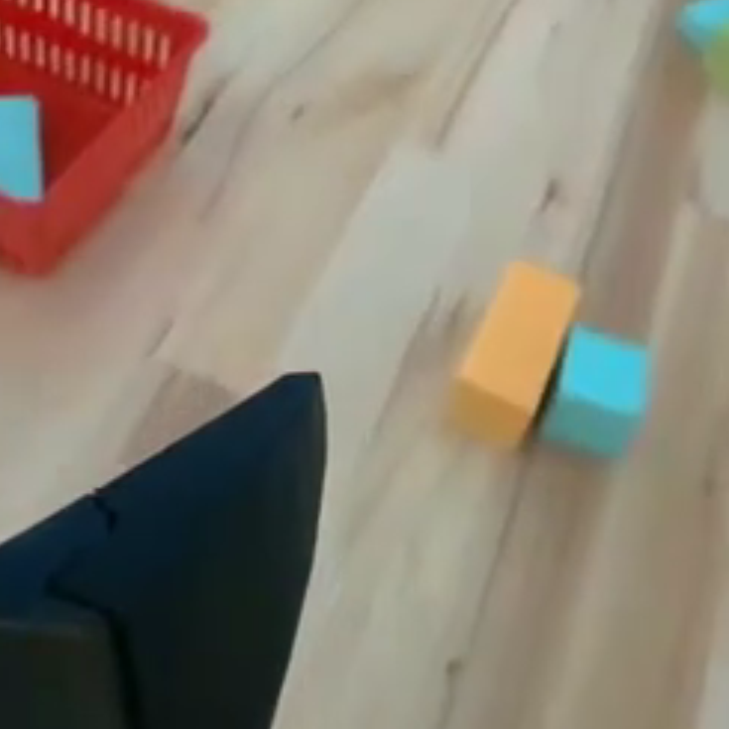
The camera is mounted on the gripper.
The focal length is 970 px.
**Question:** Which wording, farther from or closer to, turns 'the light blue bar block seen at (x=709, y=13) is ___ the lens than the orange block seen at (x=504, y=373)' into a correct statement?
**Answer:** Farther from.

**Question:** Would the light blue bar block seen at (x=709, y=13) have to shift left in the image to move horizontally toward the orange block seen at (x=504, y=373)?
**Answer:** Yes.

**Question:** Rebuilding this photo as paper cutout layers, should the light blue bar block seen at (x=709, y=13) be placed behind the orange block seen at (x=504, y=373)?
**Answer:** Yes.

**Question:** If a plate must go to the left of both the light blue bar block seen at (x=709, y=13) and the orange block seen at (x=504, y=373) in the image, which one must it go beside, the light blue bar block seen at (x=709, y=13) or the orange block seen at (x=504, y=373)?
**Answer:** The orange block.

